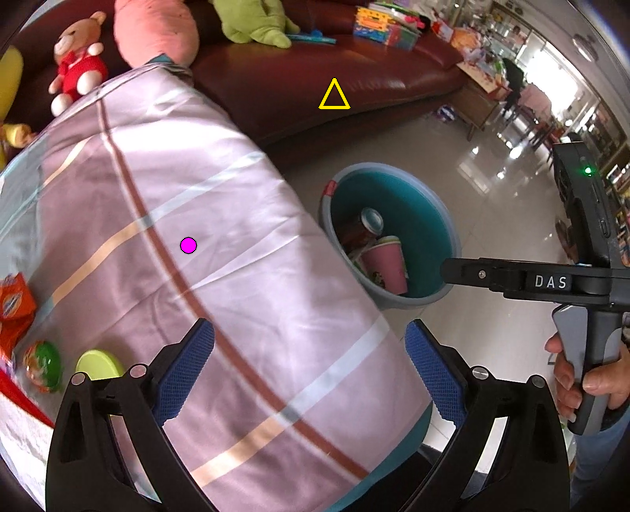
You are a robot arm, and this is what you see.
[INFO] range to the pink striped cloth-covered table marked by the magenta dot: 18.9 centimetres
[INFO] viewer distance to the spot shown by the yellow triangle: 54.5 centimetres
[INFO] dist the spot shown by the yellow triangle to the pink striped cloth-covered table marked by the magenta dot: 58.2 centimetres
